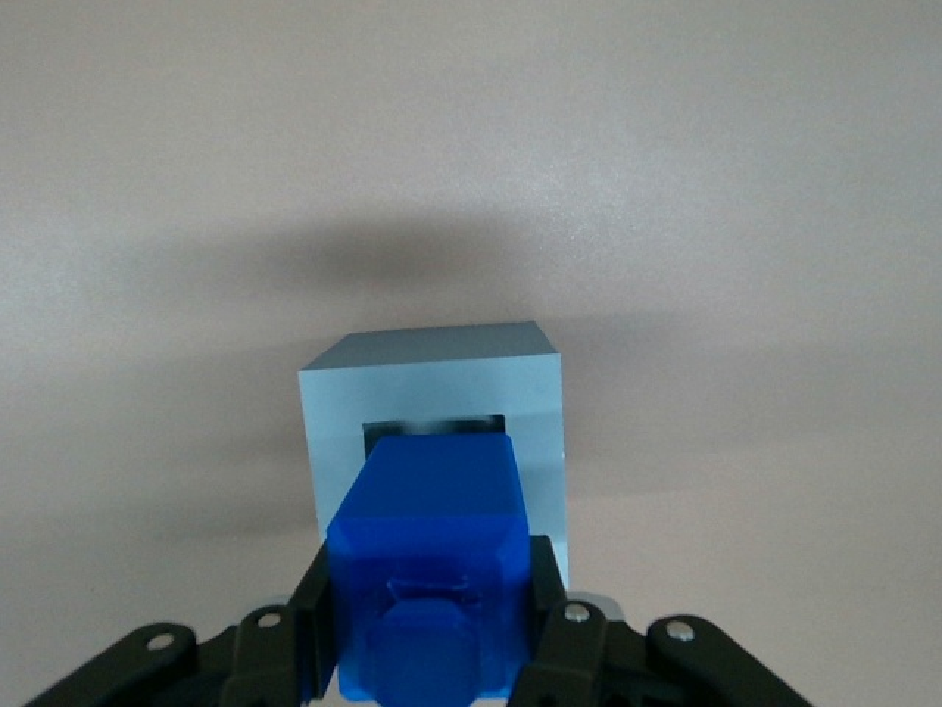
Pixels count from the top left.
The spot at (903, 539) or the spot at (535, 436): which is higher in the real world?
It's the spot at (535, 436).

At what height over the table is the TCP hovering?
The drop is 127mm.

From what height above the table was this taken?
The camera is at 268mm.

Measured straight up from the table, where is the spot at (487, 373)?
It's 73mm up.

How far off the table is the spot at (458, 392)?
It's 73mm up.

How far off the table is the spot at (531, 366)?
It's 73mm up.

